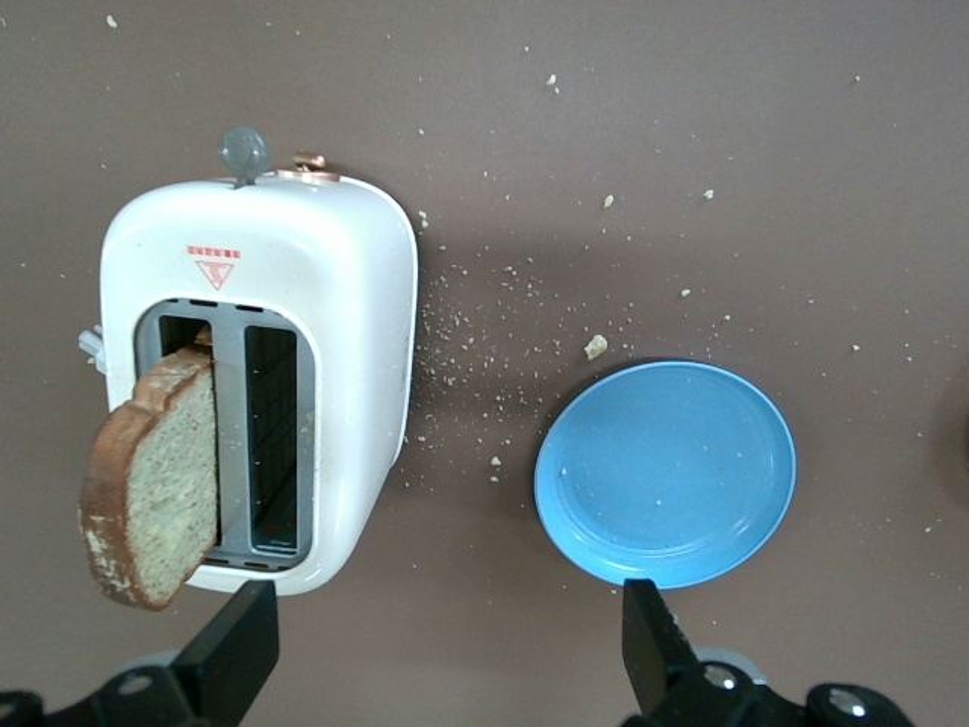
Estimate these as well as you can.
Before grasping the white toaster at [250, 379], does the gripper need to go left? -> yes
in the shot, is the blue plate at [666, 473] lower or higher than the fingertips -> higher
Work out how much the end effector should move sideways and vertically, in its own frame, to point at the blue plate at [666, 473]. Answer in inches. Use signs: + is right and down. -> +5.9, +1.8
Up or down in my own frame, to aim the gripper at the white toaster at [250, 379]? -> up
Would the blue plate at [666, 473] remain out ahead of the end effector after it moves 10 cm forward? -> yes
